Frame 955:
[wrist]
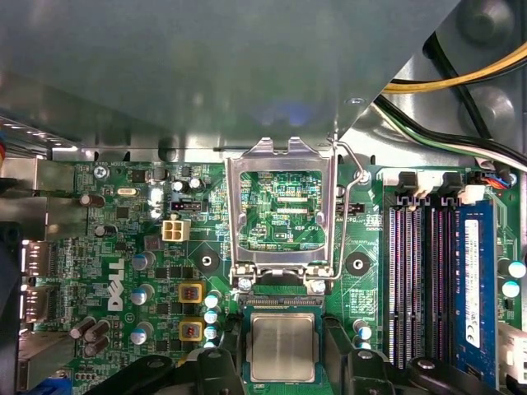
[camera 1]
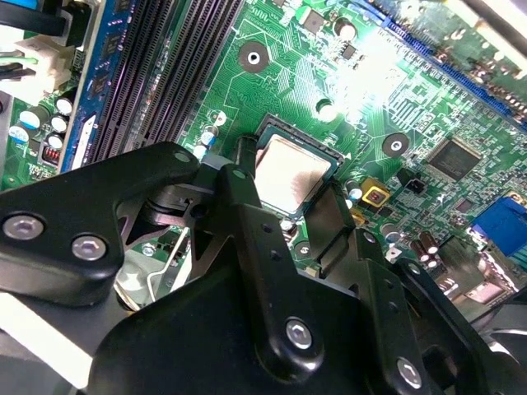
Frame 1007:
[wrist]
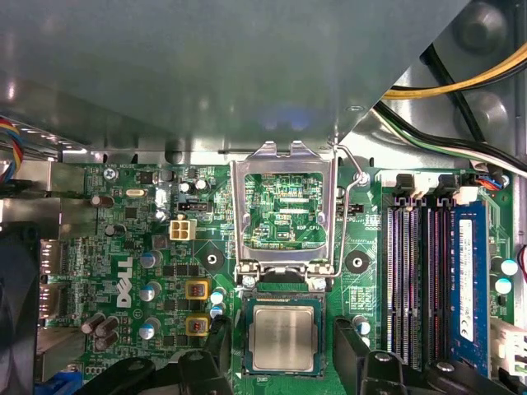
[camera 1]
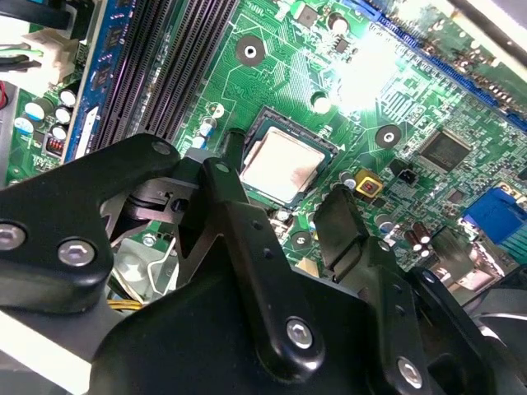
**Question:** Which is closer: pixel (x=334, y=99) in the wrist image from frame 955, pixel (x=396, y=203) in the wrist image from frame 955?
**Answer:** Pixel (x=334, y=99) in the wrist image from frame 955.

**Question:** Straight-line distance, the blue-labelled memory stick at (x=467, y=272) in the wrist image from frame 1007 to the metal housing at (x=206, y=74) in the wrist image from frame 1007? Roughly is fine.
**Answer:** 14 centimetres.

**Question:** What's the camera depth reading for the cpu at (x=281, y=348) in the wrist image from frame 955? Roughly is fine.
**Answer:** 15 centimetres.

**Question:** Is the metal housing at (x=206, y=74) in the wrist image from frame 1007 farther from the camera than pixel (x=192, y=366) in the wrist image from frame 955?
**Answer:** No.

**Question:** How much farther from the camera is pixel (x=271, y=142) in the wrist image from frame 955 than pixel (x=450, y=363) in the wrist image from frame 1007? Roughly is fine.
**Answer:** 3 centimetres.

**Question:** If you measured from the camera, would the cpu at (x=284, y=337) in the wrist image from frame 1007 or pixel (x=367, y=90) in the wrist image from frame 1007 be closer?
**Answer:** Pixel (x=367, y=90) in the wrist image from frame 1007.

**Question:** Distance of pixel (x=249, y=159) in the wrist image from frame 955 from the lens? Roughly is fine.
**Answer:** 14 centimetres.

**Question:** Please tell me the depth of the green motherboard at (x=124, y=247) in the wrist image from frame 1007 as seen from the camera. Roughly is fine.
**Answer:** 17 centimetres.

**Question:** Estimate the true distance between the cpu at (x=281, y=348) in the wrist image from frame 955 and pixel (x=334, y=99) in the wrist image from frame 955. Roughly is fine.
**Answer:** 11 centimetres.

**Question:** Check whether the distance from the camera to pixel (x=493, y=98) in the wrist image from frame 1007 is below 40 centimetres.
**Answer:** Yes.

